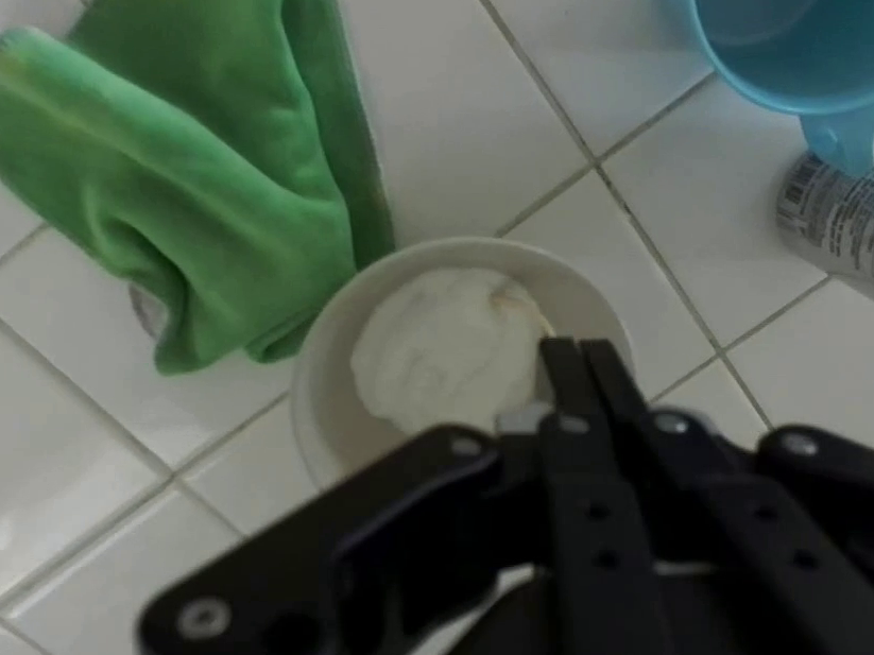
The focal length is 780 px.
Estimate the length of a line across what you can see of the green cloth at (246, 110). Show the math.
Physical size ≈ 12.4 cm
Edge pixels: (81, 247), (343, 32)
Size in pixels = √((343 − 81)² + (247 − 32)²) = 339 px
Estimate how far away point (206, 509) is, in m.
0.352
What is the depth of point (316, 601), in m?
0.089
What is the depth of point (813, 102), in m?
0.252
